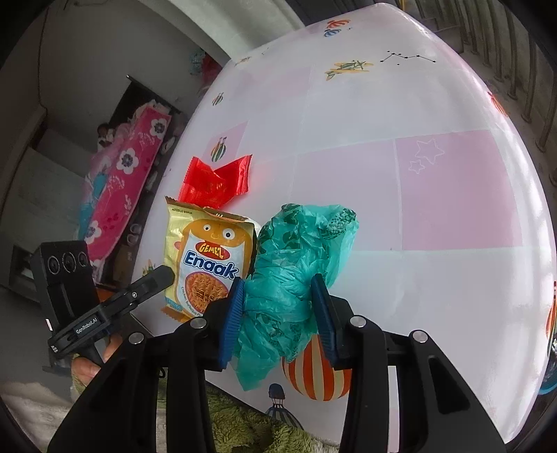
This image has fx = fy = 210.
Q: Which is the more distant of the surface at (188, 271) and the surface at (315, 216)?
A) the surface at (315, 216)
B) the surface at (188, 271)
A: B
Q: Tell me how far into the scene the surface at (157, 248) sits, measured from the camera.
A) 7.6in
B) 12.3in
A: B
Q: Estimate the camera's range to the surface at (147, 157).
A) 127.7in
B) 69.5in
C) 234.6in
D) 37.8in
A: B
